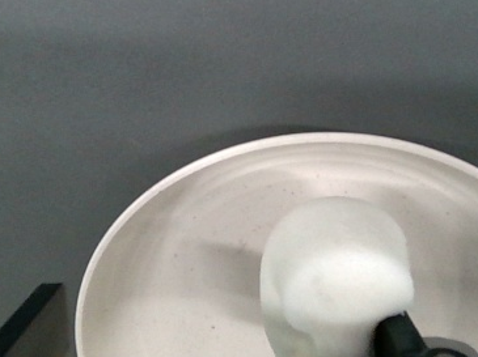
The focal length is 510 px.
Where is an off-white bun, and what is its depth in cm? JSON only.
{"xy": [335, 272], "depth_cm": 13.2}
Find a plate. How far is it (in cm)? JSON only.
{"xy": [180, 289], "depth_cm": 22.1}
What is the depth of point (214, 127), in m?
0.198
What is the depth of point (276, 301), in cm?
14.1
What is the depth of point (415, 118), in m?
0.189
